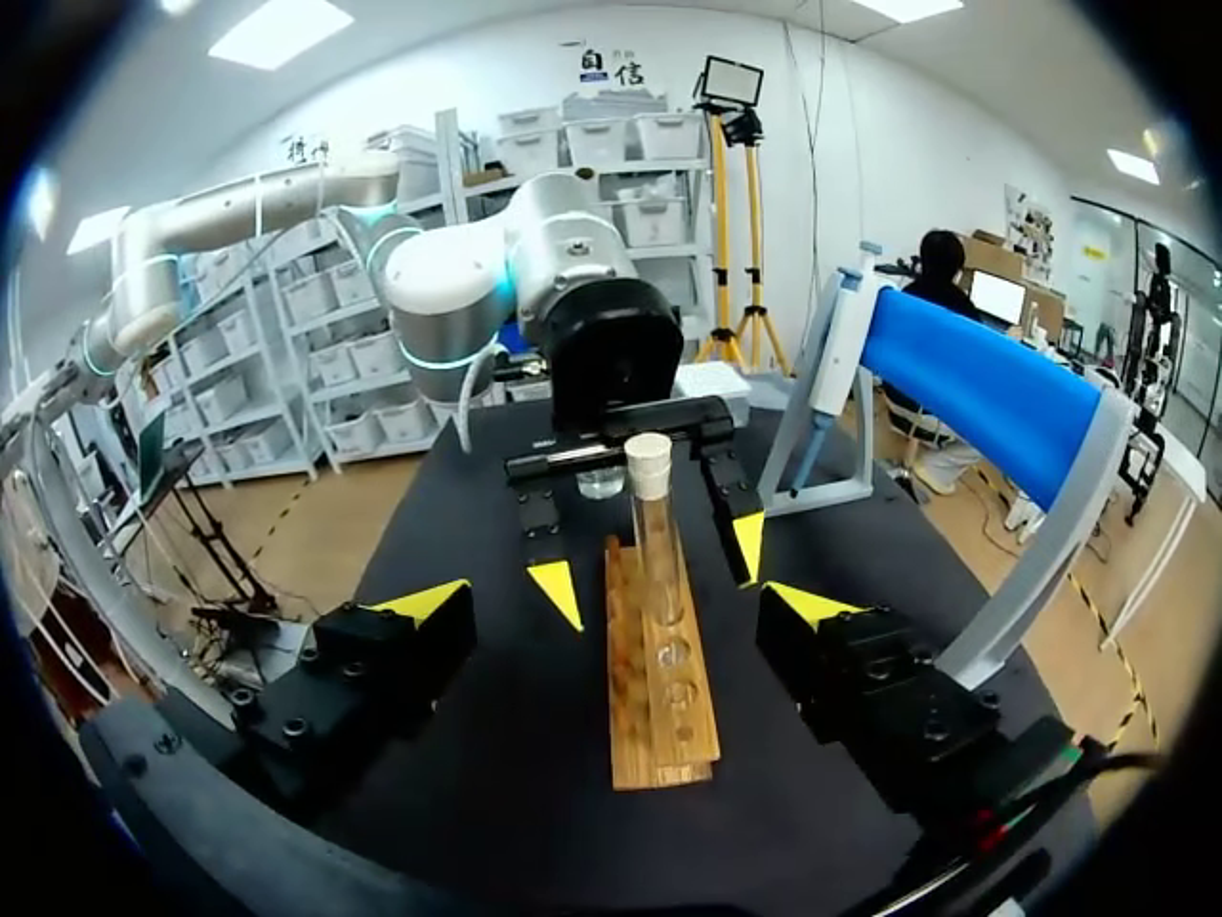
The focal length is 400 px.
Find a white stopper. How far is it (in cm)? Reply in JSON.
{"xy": [646, 449], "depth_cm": 17.8}
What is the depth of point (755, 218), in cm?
168.9
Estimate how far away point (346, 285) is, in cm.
161.3
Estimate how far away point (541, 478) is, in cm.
21.2
